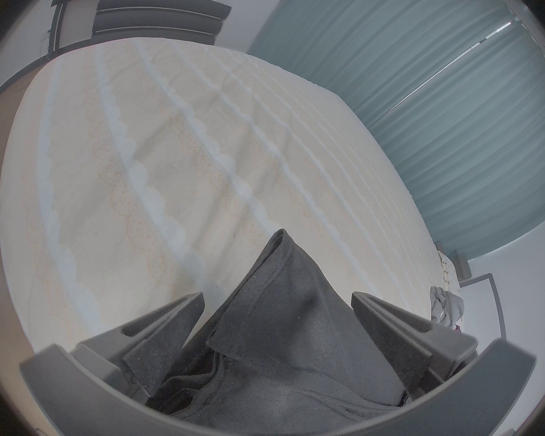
**Question:** distance from camera to the spot at pixel (416, 243) (cm)?
**Answer:** The camera is 48.0 centimeters from the spot at pixel (416, 243).

**Question:** What's the z-distance of the spot at pixel (226, 154) from the camera (cm)?
**Answer:** Around 15.9 centimeters.

**Question:** farther from camera: the spot at pixel (268, 101) or the spot at pixel (240, 106)?
**Answer:** The spot at pixel (268, 101) is deeper.

**Question:** Compute the depth of the spot at pixel (321, 75) in camera coordinates. [cm]
**Answer:** The camera is 113.8 centimeters from the spot at pixel (321, 75).

**Question:** Check if the spot at pixel (368, 277) is closer to camera than the spot at pixel (380, 148). Return a boolean.
**Answer:** true

